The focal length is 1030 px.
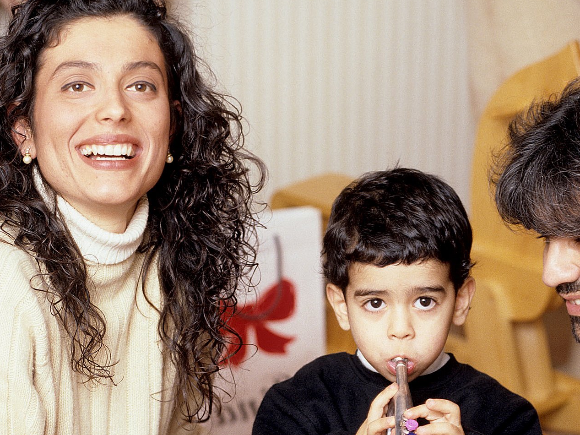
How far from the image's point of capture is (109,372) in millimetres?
1367

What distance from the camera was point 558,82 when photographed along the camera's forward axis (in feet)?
7.31

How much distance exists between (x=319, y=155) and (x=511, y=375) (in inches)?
37.4

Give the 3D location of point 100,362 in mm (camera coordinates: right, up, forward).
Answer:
(-249, -191, 1358)

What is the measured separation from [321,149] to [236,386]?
3.19ft

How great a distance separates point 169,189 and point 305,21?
5.42 feet

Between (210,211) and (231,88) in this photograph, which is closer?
(210,211)

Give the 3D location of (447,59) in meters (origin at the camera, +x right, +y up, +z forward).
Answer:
(0.51, 0.51, 3.30)

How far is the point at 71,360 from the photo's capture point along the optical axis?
1.30 meters

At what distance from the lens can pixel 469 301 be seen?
1.31 meters

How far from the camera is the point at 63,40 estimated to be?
1.30 metres

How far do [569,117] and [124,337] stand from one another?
0.66 metres

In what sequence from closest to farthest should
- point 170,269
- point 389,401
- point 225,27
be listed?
point 389,401 < point 170,269 < point 225,27

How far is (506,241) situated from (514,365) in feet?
1.01

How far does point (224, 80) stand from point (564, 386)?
49.1 inches

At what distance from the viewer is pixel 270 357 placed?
7.84 feet

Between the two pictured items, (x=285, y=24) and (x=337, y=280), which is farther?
(x=285, y=24)

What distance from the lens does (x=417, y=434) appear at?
1.10 m

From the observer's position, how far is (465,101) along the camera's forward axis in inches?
133

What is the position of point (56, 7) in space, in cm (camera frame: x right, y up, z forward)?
(-30, 27, 132)

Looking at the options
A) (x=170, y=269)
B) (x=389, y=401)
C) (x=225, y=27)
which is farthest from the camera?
(x=225, y=27)

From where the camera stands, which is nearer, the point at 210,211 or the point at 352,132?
the point at 210,211

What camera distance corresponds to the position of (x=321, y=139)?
10.2 feet
